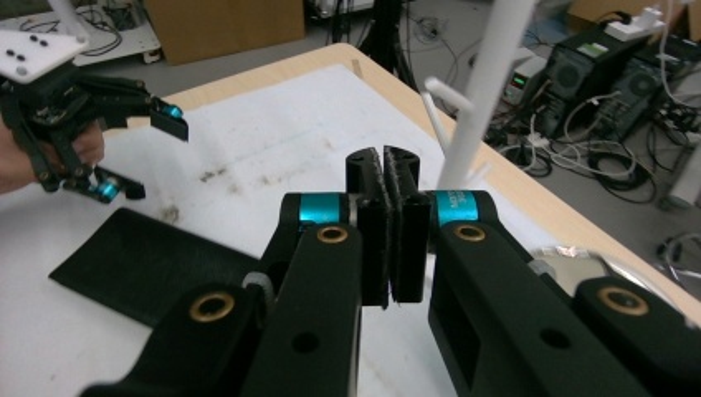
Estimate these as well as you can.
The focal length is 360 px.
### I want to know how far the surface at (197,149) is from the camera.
The surface at (197,149) sits about 18.5 inches away.

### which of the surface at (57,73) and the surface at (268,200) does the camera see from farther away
That's the surface at (268,200).

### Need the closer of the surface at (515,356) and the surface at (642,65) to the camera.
Looks like the surface at (515,356).

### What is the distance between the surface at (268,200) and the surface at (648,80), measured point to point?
Around 60.0 inches, point to point.

